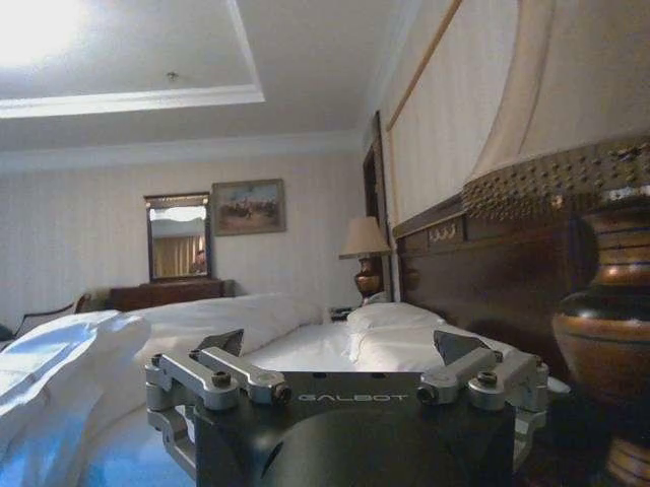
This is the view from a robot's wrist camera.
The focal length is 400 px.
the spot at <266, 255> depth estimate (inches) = 176.3
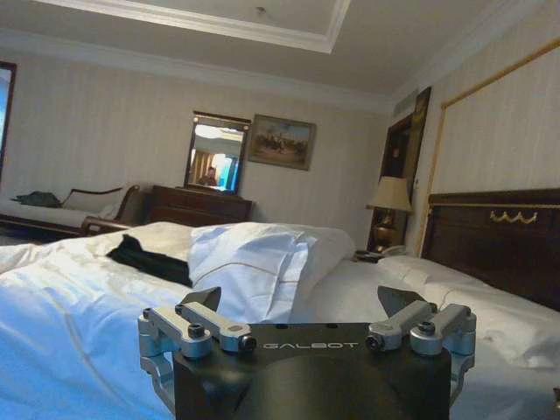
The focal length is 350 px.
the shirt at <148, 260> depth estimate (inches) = 46.8
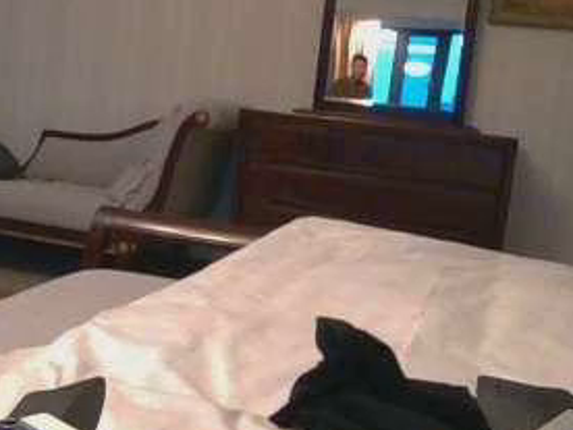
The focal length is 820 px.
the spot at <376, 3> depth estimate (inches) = 148.2
